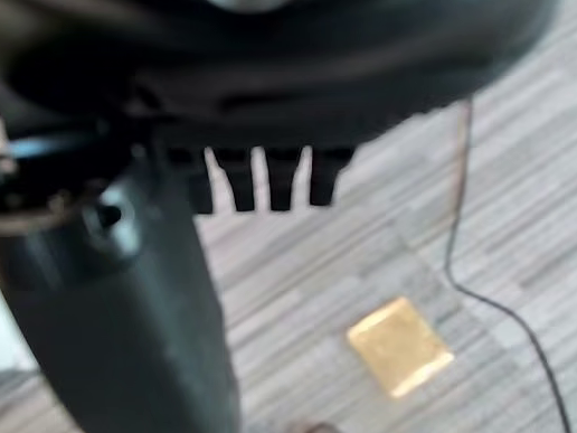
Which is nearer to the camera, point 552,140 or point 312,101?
point 312,101

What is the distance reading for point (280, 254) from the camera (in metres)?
0.649

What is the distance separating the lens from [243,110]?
63 millimetres

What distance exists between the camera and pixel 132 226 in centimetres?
7.1

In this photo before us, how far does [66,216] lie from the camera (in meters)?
0.063

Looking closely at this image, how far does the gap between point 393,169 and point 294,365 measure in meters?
0.407

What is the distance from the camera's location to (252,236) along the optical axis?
0.675m

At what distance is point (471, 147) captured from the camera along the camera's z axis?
0.661m

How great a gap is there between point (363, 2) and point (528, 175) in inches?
27.99

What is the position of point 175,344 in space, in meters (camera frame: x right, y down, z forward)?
(-0.030, 0.033, 0.088)

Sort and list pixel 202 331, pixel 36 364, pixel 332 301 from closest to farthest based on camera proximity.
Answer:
pixel 36 364
pixel 202 331
pixel 332 301

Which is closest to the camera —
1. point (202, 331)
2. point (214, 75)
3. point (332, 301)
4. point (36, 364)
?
point (214, 75)

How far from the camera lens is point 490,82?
0.201ft

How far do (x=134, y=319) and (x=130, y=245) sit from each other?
0.019 metres

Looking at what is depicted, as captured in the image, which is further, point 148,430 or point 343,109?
point 148,430

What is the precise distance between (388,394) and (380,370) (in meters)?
0.033

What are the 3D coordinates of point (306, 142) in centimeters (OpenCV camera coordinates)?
(0.4, -1.7, 7.6)

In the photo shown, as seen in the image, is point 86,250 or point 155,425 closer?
point 86,250

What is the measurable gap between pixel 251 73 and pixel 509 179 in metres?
0.700

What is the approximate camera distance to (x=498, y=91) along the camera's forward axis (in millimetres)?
695

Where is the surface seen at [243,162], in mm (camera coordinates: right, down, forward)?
(-15, -17, 107)

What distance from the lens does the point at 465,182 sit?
0.637 metres

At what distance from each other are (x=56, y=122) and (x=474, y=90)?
3.22 inches
